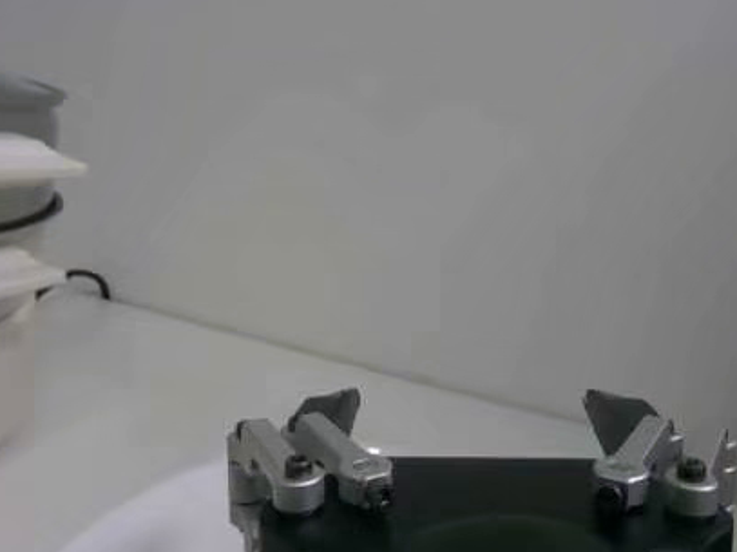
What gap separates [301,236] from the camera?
59.8 centimetres

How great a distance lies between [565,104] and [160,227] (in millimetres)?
421

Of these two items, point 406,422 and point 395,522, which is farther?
point 406,422

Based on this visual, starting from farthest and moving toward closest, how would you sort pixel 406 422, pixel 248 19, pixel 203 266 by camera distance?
pixel 203 266, pixel 248 19, pixel 406 422

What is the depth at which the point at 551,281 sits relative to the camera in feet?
1.754

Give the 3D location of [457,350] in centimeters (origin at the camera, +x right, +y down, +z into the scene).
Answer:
(8.8, 7.2, 57.6)

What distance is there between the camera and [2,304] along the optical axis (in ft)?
1.190

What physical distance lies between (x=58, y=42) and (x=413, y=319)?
45.1 cm

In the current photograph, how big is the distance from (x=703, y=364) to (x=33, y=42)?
727mm

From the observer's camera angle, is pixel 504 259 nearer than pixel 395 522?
No

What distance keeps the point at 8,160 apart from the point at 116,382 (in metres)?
0.258

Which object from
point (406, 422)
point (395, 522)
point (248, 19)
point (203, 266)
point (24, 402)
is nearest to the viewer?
point (395, 522)

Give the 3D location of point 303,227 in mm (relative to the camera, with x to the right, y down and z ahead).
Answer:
(-62, -48, 595)

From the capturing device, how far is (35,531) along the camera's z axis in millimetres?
344

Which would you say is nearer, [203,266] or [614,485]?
[614,485]

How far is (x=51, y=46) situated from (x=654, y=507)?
0.688m

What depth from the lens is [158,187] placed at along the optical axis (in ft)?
2.072

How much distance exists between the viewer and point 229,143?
600mm

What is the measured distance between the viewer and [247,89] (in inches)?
23.01

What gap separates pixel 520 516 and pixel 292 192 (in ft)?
1.592

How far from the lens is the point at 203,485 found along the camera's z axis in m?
0.361

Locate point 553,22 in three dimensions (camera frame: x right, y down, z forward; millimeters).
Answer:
(159, -218, 487)

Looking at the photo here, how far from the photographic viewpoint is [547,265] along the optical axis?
1.747ft
